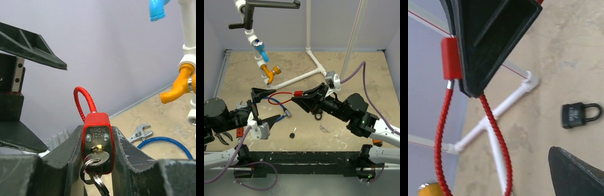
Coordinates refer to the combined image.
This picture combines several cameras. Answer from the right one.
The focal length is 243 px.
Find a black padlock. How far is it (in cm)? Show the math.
Pixel: (580, 113)
Opposite edges: (561, 117), (603, 111)
Size in pixels = √((603 - 561)² + (117 - 111)²) = 42 px
True size ≈ 8.8 cm
Depth = focal length · true size / size in pixels = 243 · 8.8 / 42 = 50.9 cm
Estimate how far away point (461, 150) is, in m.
0.855
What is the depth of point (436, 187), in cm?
34.9
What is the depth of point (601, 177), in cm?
9.4
